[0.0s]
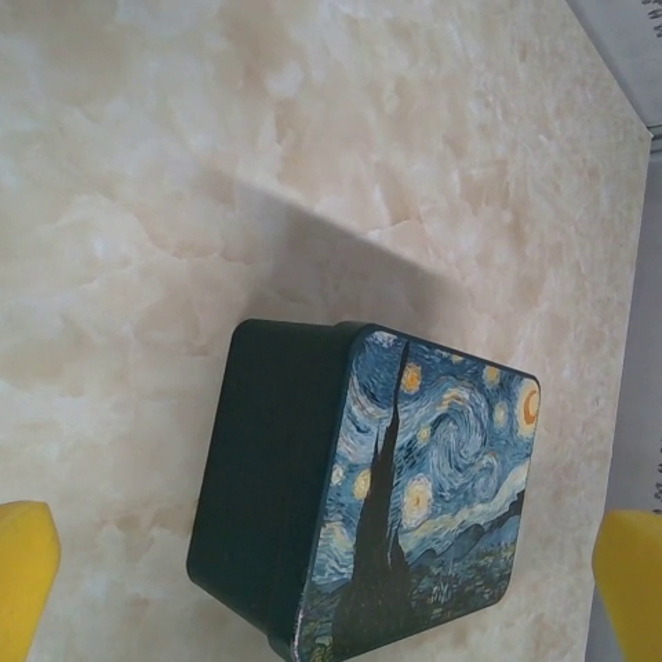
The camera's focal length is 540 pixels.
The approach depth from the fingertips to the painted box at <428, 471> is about 5in.
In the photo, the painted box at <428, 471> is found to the right of the gripper.
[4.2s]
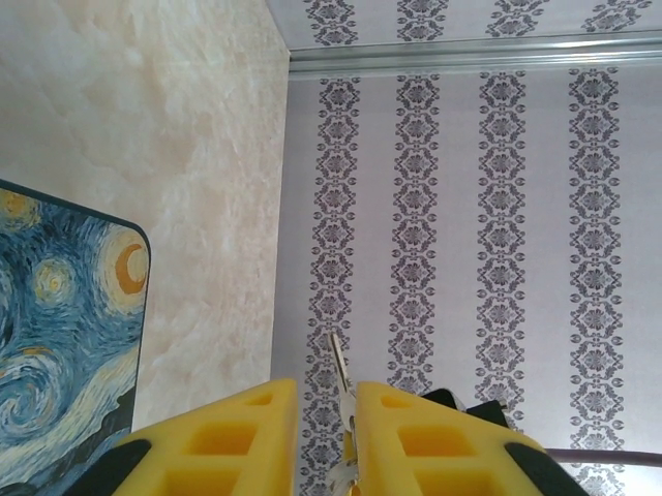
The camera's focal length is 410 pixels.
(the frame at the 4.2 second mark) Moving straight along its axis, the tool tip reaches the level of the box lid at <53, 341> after 1in.
